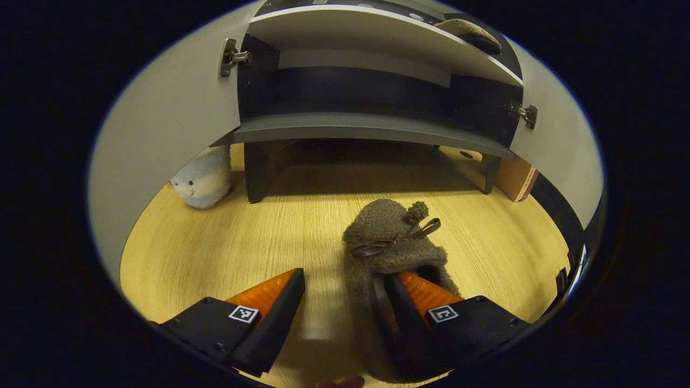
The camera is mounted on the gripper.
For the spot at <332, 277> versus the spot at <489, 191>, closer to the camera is the spot at <332, 277>.
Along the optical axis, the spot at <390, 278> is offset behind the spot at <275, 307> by 0.046 m.
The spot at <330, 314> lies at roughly 0.118 m from the camera.
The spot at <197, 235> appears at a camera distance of 0.166 m.
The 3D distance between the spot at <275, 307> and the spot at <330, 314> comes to 0.064 m.
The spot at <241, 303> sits 0.074 m from the camera.
